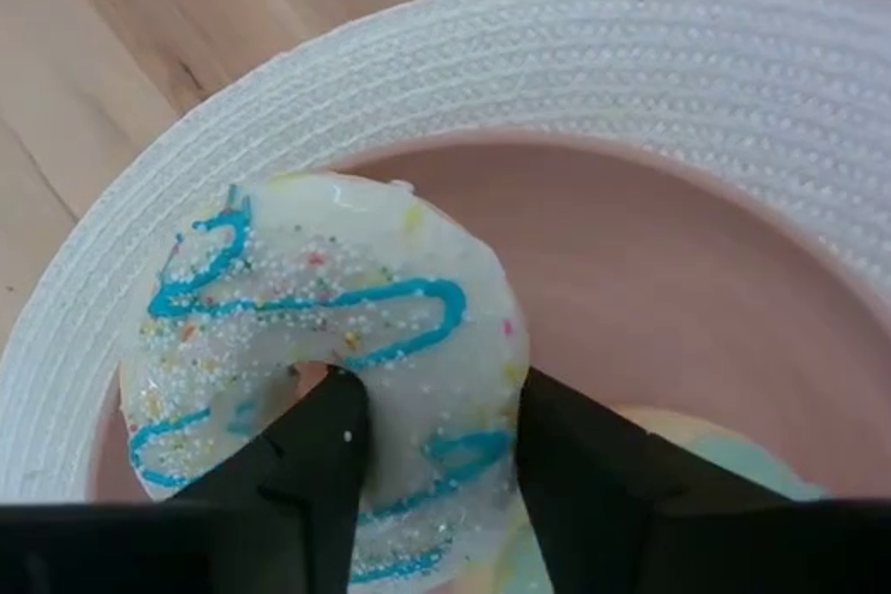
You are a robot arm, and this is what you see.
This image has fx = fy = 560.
Input: how far left right up down to get on the cream donut at <330, 344>
Output: left 1.9 cm, up 1.5 cm
Input: How far is the cream donut at <330, 344> from me, looking through this camera?
(1) 9.1 cm
(2) 2.8 cm
(3) 6.1 cm
(4) 4.1 cm
Output: 1
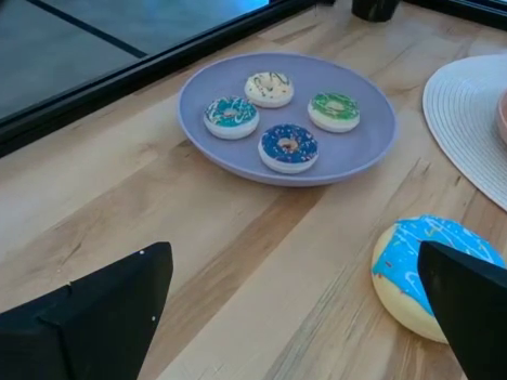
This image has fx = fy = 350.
Input: how far left right up down to get on the blue donut at <402, 260>
(1) left 6.9 cm, up 4.8 cm
(2) right 6.9 cm, down 4.8 cm
(3) right 6.9 cm, up 4.8 cm
(4) left 6.9 cm, down 4.8 cm
Output: 2
Input: How far is the blue donut at <402, 260> from me, looking through this camera?
(1) 20.4 cm
(2) 42.3 cm
Output: 1
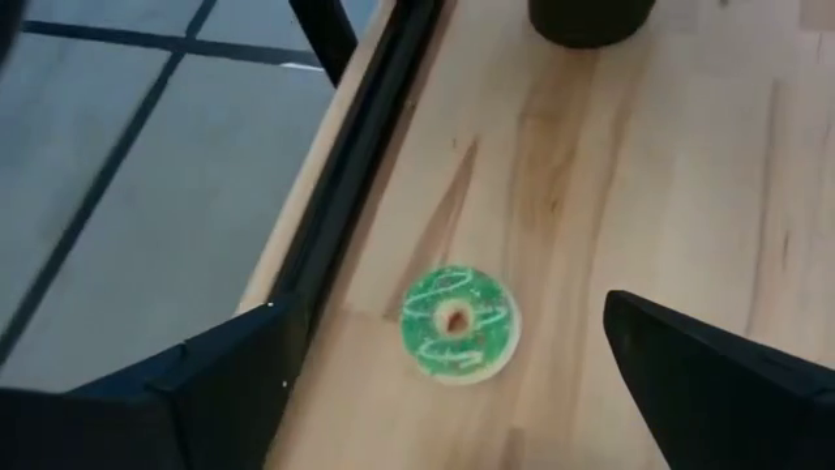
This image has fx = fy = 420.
Input: How far is the tiny green donut at <458, 324> from me, looking through this camera?
(1) 30.4 cm
(2) 15.8 cm
Output: 2
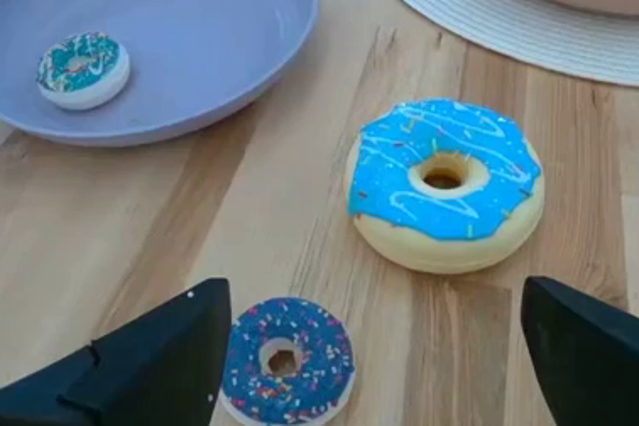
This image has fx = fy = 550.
Input: How far is the small purple sprinkled donut at <289, 360> from me, looking through this camera?
(1) 36.7 cm
(2) 19.3 cm
(3) 10.2 cm
Output: 2
